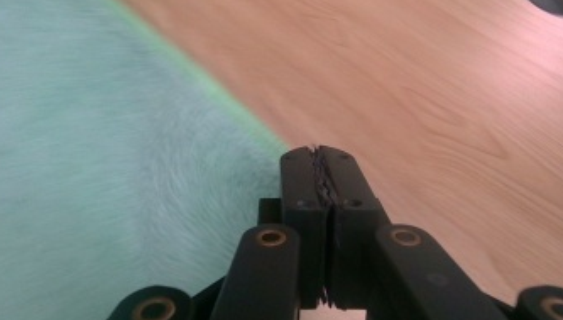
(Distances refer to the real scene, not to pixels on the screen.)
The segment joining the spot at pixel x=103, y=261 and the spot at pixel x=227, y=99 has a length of nine centimetres.
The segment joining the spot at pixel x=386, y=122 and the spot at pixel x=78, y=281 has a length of fifteen centimetres.
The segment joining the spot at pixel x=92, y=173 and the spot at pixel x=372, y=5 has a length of seventeen centimetres.
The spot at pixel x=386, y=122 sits eighteen centimetres from the camera.
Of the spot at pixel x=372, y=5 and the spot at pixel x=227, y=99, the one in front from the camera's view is the spot at pixel x=227, y=99.
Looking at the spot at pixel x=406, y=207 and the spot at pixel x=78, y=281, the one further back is the spot at pixel x=406, y=207.
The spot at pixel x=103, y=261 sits fifteen centimetres from the camera.
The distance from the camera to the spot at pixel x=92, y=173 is sixteen centimetres.
